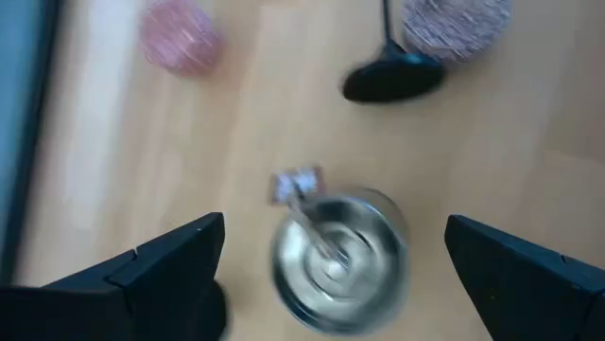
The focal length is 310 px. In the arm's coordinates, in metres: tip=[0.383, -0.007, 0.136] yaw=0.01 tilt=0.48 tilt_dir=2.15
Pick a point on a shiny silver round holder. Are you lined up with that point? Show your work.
Shiny silver round holder: at (337, 260)
Going straight down, the gripper lands at: (353, 214)
Error right in the picture ~ -0.008 m
Error up in the picture ~ -0.025 m
Picture right, in the arm's axes = (cos(yaw), sin(yaw)) = (cos(0.01), sin(0.01)) = (1.000, 0.010)
Picture up, in the arm's axes = (-sin(yaw), cos(yaw)) = (-0.010, 1.000)
Move = error right * picture right + error up * picture up = -0.008 * (1.000, 0.010) + (-0.025) * (-0.010, 1.000) = (-0.008, -0.025) m
New position = tip + move = (0.383, -0.007) + (-0.008, -0.025) = (0.375, -0.032) m
Distance to move = sqrt((-0.008)**2 + (-0.025)**2) = 0.026 m
Lined up (within 0.02 m)? 0.026 >= 0.02, so no
